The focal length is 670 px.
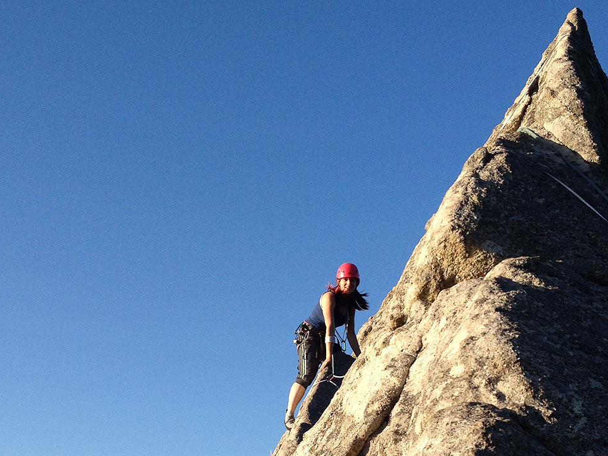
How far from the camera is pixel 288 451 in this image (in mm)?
9985

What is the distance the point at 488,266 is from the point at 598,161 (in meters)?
3.18

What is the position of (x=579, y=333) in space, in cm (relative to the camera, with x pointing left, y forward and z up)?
(-268, 653, -102)

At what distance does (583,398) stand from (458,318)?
1.62 m

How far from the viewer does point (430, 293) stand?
336 inches

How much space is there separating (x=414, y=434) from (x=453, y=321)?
1.49m

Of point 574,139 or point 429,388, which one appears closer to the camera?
point 429,388

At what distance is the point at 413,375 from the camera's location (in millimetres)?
7088

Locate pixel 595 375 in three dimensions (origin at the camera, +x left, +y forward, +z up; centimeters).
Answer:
(-262, 602, -132)

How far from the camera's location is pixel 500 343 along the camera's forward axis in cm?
610

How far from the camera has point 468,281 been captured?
25.7 feet

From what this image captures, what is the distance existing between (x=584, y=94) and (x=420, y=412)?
7.31m

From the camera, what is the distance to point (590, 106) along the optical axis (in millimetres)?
11062

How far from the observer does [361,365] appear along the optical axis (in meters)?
8.58

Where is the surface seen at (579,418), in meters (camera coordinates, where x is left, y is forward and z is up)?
(-2.28, 5.56, -1.58)

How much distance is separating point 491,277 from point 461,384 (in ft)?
5.49

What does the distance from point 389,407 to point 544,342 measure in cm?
177

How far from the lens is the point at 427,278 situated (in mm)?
8539

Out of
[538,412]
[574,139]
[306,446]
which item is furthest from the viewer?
[574,139]

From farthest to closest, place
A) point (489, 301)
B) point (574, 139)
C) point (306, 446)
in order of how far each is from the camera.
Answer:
1. point (574, 139)
2. point (306, 446)
3. point (489, 301)

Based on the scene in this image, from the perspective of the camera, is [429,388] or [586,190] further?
[586,190]

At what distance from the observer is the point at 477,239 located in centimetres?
830

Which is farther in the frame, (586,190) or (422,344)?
(586,190)
